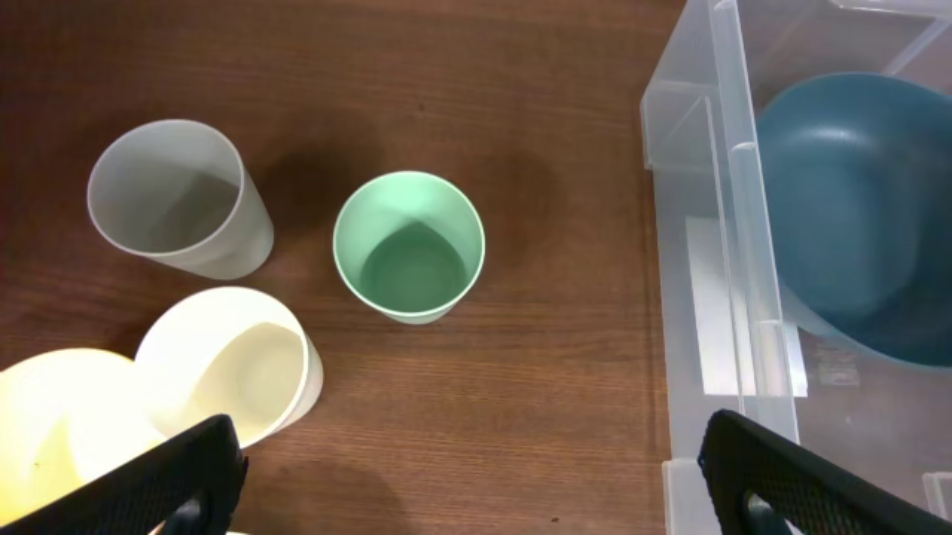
### Measured horizontally, which side edge of the photo is a shorter distance from the container located at [854, 403]: right or left?
right

### In a 1x2 grid whose cells are indexed by increasing x, which cell contains the container located at [854, 403], column 1 or column 0?
column 1

